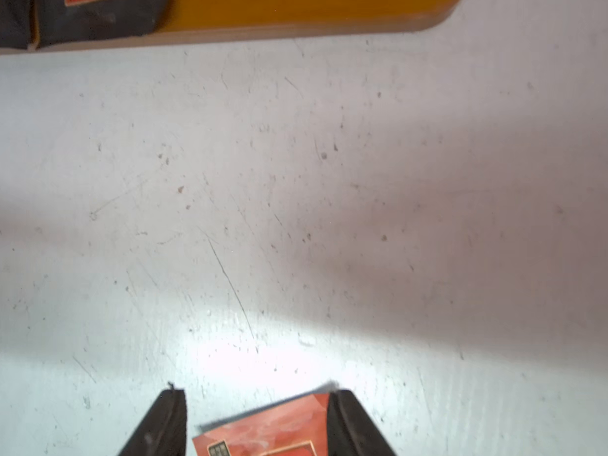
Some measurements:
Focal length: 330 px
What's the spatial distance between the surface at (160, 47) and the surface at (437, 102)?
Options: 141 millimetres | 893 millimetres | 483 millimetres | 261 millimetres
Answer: 141 millimetres
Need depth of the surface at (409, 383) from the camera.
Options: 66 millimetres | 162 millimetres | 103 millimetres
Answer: 162 millimetres
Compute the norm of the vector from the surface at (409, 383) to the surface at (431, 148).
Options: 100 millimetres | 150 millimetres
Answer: 100 millimetres
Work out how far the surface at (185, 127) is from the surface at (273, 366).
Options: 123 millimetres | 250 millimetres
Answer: 123 millimetres
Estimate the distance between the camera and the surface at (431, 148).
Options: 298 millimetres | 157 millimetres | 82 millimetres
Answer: 157 millimetres
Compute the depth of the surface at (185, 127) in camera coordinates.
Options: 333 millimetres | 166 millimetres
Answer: 166 millimetres
